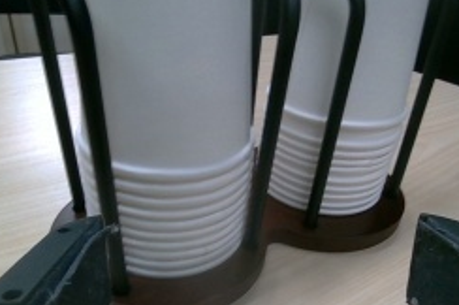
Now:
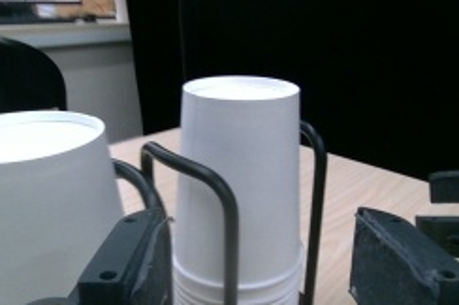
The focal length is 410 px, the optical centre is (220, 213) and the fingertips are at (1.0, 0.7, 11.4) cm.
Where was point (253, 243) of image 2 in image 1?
[367, 75]
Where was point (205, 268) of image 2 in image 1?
[311, 100]
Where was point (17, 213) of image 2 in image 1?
out of view
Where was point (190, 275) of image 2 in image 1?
[294, 110]
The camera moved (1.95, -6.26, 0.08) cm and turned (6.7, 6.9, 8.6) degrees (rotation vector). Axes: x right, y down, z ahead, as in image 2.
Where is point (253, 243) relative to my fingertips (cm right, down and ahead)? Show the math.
Match in image 1: (367, 75)
Lens distortion: small
Corrected for the turn = (367, 75) rotated by (-6.7, -6.9, -8.6) degrees = (292, 115)
Shift in y = 115 - 243 = -128 px
Pixels from centre = 115 - 213 = -98 px
Depth = (focal length * move down - pixels from centre * move ahead) / shift = (410 * (-6.26) - (-98) * 0.08) / (-128) = (-2566.6 - (-7.84)) / (-128) = -2558.76 / (-128) = 20.0 cm
Right of the camera = (x - centre x) * depth / focal length = (253 - 220) * 20.0 / 410 = 1.6 cm
Down from the camera = (y - centre y) * depth / focal length = (243 - 213) * 20.0 / 410 = 1.5 cm
Offset = (right, down, depth) - fingertips = (1.6, 1.5, 20.0) - (1.0, 0.7, 11.4) = (0.6, 0.8, 8.6) cm
Between the fingers? no
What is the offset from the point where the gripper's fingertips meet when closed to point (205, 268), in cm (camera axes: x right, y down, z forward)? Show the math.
Match in image 1: (311, 100)
Lens distortion: small
Corrected for the turn = (311, 100) rotated by (-6.7, -6.9, -8.6) degrees = (245, 143)
Shift in y = 143 - 268 = -125 px
Pixels from centre = 143 - 213 = -70 px
Depth = (focal length * move down - pixels from centre * move ahead) / shift = (410 * (-6.26) - (-70) * 0.08) / (-125) = (-2566.6 - (-5.6)) / (-125) = -2561 / (-125) = 20.5 cm
Right of the camera = (x - centre x) * depth / focal length = (205 - 220) * 20.5 / 410 = -0.8 cm
Down from the camera = (y - centre y) * depth / focal length = (268 - 213) * 20.5 / 410 = 2.8 cm
Offset = (right, down, depth) - fingertips = (-0.8, 2.8, 20.5) - (1.0, 0.7, 11.4) = (-1.8, 2.1, 9.1) cm
Between the fingers? no
